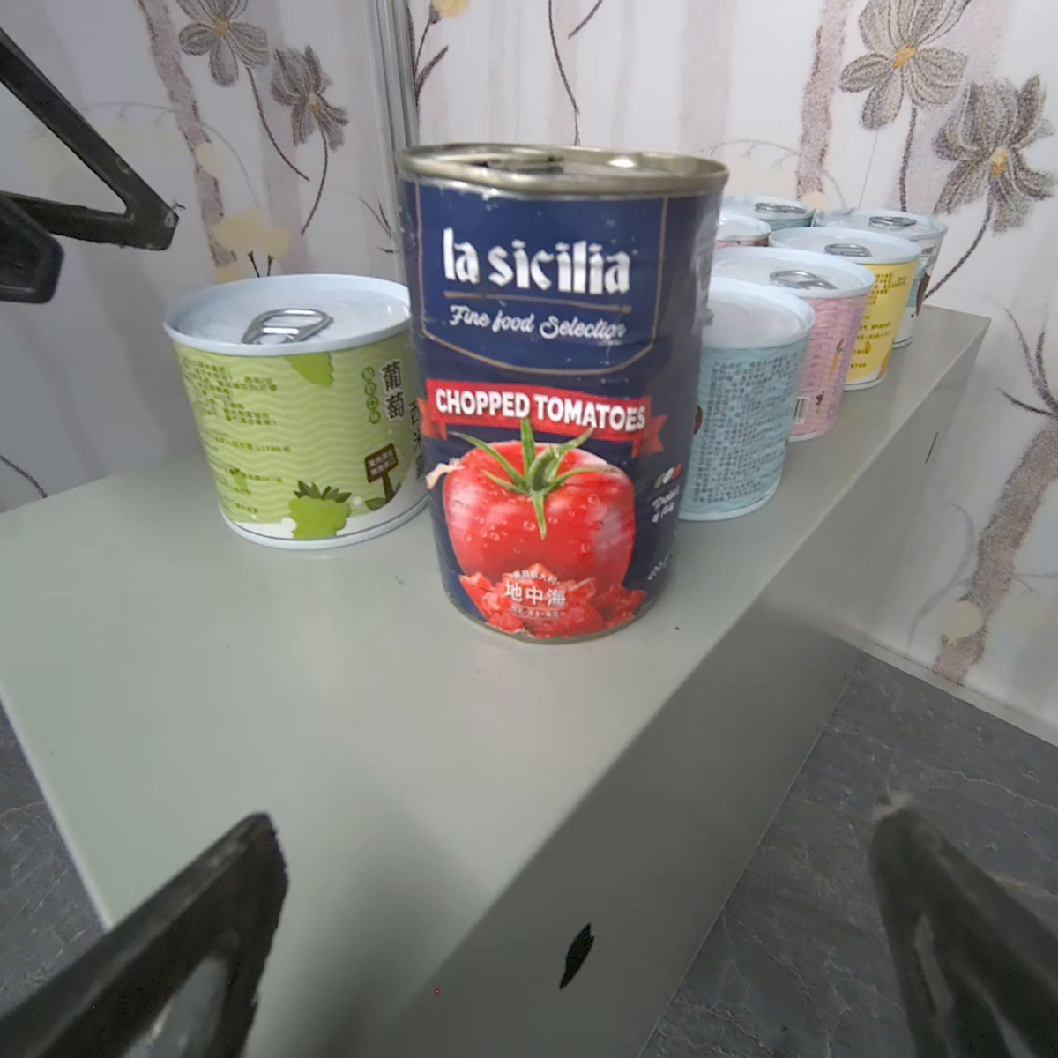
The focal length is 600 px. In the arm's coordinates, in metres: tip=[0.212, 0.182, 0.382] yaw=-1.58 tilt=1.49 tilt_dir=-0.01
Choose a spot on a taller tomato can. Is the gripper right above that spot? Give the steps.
Taller tomato can: pixel (556, 248)
Where the gripper would land: (567, 935)
Offset right in the picture ≈ -0.005 m
Offset up in the picture ≈ 0.064 m
Picture right, in the arm's axes = (cos(yaw), sin(yaw)) = (cos(-1.58), sin(-1.58)) = (-0.009, -1.000)
Picture up, in the arm's axes = (-sin(yaw), cos(yaw)) = (1.000, -0.009)
Move = offset right × picture right + offset up × picture up = -0.005 × (-0.009, -1.000) + 0.064 × (1.000, -0.009) = (0.064, 0.004) m
Target = tip + move = (0.212, 0.182) + (0.064, 0.004) = (0.276, 0.186) m
Length of the move = √(0.064² + 0.004²) = 0.064 m
Lined up (within 0.02 m)? 0.064 ≥ 0.02, so no
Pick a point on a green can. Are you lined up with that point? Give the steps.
Green can: pixel (298, 365)
Where the gripper would land: (567, 935)
Offset right in the picture ≈ -0.075 m
Offset up in the picture ≈ 0.104 m
Picture right, in the arm's axes = (cos(yaw), sin(yaw)) = (cos(-1.58), sin(-1.58)) = (-0.009, -1.000)
Picture up, in the arm's axes = (-sin(yaw), cos(yaw)) = (1.000, -0.009)
Move = offset right × picture right + offset up × picture up = -0.075 × (-0.009, -1.000) + 0.104 × (1.000, -0.009) = (0.105, 0.074) m
Target = tip + move = (0.212, 0.182) + (0.105, 0.074) = (0.317, 0.256) m
Length of the move = √(0.105² + 0.074²) = 0.128 m
Lined up (within 0.02 m)? 0.128 ≥ 0.02, so no
